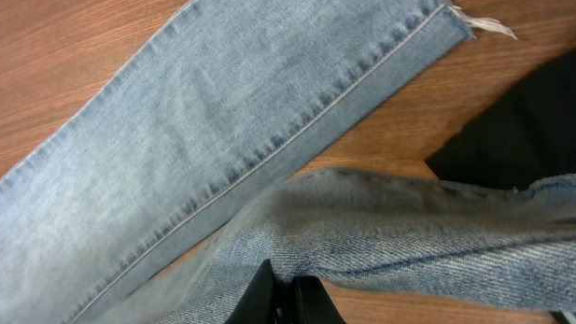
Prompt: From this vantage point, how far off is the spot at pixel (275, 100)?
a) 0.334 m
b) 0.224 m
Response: b)

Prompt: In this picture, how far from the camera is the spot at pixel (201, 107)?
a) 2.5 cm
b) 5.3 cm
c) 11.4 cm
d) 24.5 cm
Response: d)

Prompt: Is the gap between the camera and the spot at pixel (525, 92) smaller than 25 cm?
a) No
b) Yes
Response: b)

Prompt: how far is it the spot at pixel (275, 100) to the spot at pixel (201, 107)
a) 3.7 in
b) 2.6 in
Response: b)

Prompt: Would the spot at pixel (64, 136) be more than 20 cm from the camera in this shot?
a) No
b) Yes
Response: b)

